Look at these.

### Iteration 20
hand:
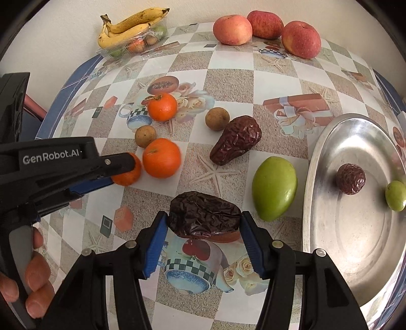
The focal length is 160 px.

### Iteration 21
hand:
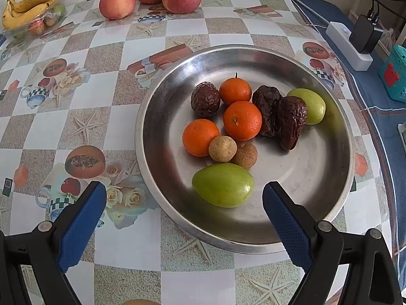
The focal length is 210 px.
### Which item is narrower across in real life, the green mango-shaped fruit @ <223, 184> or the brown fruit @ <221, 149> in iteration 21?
brown fruit

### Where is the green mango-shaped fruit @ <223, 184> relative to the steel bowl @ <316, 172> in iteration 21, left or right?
left

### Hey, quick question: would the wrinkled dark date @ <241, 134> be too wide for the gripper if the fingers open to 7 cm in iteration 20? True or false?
false

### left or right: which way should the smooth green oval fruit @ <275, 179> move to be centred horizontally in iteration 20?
left

